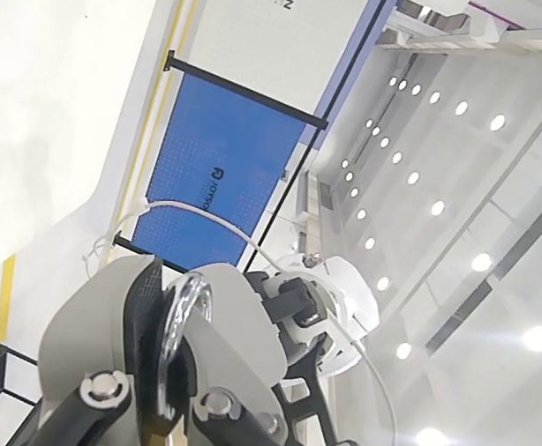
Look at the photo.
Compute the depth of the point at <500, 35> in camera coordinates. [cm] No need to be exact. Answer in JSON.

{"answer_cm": 1006}

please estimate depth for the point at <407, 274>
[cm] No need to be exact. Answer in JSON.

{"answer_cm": 1015}

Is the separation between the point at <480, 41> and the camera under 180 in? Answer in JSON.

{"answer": false}

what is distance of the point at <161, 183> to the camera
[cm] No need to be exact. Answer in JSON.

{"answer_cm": 338}

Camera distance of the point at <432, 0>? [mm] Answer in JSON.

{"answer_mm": 9743}

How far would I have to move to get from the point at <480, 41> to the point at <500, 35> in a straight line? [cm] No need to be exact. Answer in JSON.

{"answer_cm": 36}

